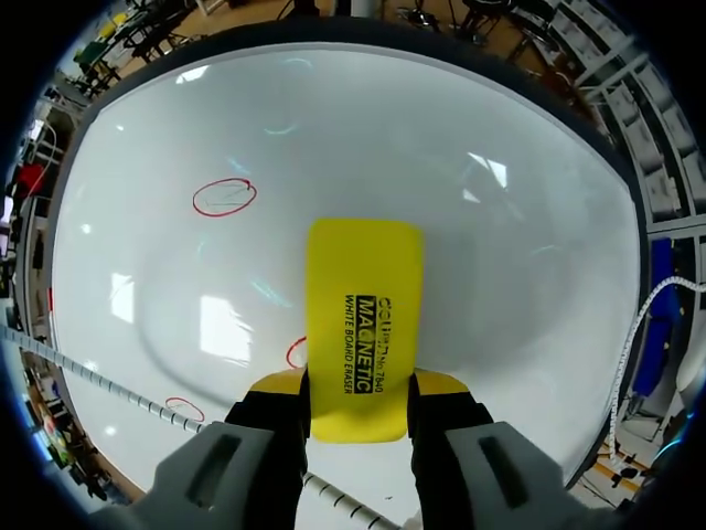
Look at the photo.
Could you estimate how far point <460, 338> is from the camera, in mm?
124 millimeters
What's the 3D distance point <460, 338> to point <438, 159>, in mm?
109 millimeters
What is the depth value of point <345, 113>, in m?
0.125 meters
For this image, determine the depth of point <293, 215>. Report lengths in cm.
12.2 centimeters
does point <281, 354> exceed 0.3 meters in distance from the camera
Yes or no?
No
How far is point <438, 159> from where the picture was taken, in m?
0.127 meters
